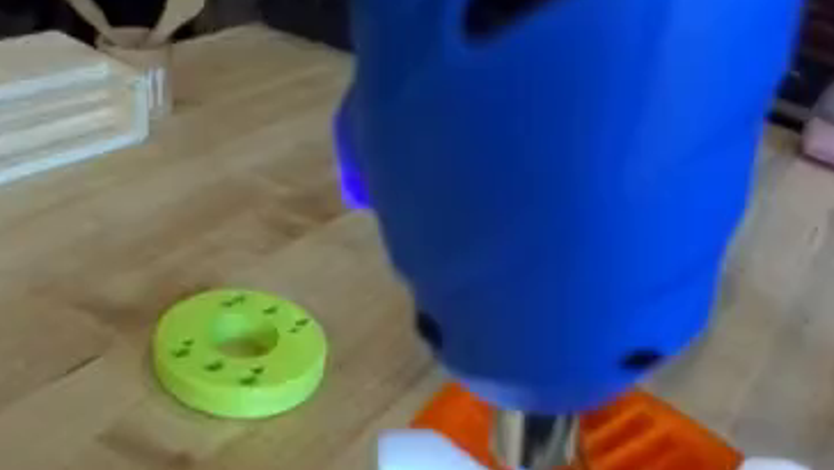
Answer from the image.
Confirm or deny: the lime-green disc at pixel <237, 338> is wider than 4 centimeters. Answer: Yes
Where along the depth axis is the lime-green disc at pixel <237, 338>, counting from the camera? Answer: 45.3 centimeters
